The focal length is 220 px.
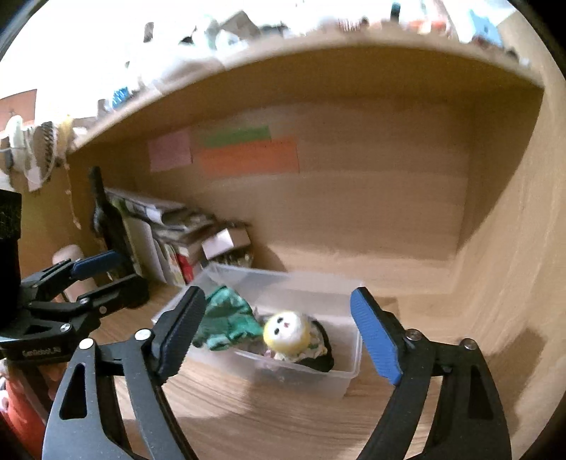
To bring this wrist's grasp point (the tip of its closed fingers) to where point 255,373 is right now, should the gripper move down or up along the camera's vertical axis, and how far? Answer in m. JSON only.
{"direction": "down", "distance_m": 0.125}

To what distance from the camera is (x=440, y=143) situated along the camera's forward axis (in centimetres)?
26.4

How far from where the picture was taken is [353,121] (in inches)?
12.12

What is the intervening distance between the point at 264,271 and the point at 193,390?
0.212 metres

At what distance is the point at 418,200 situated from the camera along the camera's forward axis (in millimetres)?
319

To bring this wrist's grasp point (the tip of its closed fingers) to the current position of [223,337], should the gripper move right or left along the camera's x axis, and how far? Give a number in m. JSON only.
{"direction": "left", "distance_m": 0.058}

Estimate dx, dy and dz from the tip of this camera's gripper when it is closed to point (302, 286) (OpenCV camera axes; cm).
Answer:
(3.6, 4.2, 20.0)

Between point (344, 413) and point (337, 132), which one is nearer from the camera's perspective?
point (344, 413)

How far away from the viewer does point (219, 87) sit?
0.198m

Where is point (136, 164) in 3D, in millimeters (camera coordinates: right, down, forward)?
(-393, -197, 492)

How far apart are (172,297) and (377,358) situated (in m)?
0.436

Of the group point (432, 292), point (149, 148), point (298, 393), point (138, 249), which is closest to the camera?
point (298, 393)

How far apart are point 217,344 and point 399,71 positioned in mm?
338

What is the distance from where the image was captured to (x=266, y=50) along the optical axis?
0.126m

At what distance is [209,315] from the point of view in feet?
0.748

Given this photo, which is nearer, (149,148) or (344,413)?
(344,413)

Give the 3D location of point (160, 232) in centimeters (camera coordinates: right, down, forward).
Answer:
(-22.7, -0.4, 37.9)

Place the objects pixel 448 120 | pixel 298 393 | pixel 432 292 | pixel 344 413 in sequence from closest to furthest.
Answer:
pixel 344 413
pixel 298 393
pixel 448 120
pixel 432 292

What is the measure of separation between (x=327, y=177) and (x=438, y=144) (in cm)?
21.1

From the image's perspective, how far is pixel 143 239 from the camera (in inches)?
15.41

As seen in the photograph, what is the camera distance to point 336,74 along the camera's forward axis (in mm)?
184

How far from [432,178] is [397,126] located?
10.8 centimetres

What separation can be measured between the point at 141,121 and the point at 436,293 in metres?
0.596

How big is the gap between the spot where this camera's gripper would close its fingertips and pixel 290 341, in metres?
0.089

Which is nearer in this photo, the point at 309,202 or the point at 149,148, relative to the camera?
the point at 309,202

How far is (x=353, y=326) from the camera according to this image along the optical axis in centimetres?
30.8

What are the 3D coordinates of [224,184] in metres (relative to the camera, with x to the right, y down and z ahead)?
(-0.111, -0.104, 0.436)
